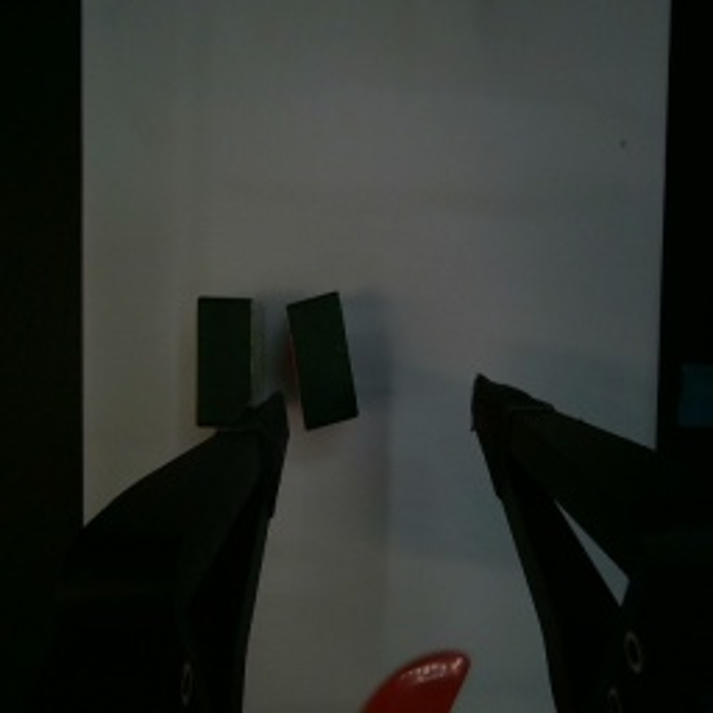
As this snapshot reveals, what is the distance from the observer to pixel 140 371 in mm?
193

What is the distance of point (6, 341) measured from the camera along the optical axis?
187mm

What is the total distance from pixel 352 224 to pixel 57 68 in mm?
137

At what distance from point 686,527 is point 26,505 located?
0.770 feet

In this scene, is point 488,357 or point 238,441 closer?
point 238,441

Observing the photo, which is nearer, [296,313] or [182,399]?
[296,313]

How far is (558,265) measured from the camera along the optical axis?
0.21 meters

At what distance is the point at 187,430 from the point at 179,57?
0.408 feet

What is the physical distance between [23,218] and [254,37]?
0.12 m

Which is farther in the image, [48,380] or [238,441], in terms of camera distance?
[48,380]

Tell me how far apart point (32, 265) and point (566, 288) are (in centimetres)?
24.4

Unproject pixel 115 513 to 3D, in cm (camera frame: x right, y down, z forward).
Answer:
(-4.5, 2.2, 8.0)

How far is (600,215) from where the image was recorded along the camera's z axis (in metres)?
0.21

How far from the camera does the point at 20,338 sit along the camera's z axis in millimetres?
188

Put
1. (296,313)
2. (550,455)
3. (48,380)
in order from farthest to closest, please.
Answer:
(48,380) → (296,313) → (550,455)

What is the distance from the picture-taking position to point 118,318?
0.19 m

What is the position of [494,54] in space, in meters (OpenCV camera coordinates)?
(0.064, -0.108, 0.205)

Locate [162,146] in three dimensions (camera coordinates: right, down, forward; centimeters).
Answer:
(-8.7, -7.0, 19.2)

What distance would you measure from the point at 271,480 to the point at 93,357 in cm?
11.5

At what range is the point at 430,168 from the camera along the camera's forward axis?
0.667 feet

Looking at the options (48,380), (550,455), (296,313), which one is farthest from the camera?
(48,380)

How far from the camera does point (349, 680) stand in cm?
20.5

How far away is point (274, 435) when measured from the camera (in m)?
0.13
